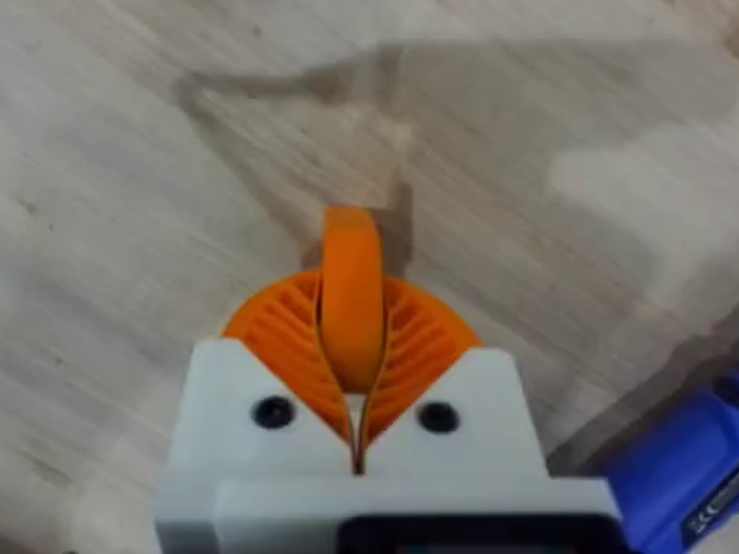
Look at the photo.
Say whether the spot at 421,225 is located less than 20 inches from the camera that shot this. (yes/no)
Yes.

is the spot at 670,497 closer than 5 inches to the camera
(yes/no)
No.

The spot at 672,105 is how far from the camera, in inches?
9 inches.

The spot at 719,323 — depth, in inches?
10 inches.

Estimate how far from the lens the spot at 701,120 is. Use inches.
9 inches.

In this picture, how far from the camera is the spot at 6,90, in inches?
9 inches.

